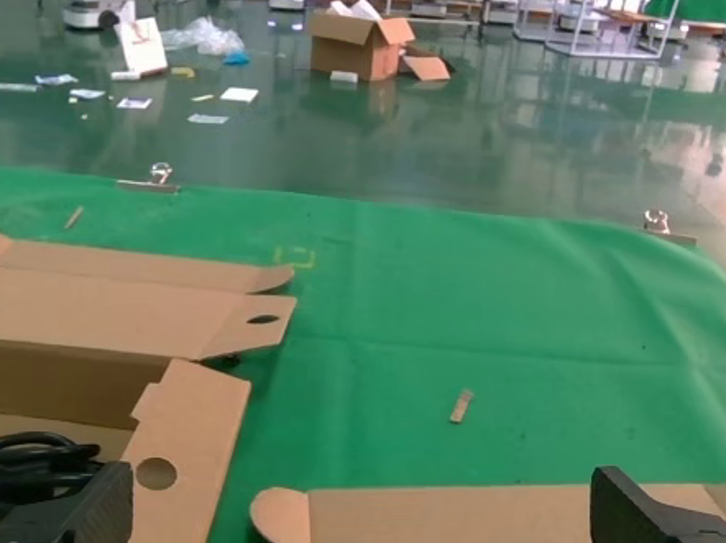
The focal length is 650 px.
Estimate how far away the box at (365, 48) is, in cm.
425.9
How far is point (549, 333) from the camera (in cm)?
54.0
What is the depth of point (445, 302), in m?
0.58
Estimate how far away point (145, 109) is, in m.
3.43
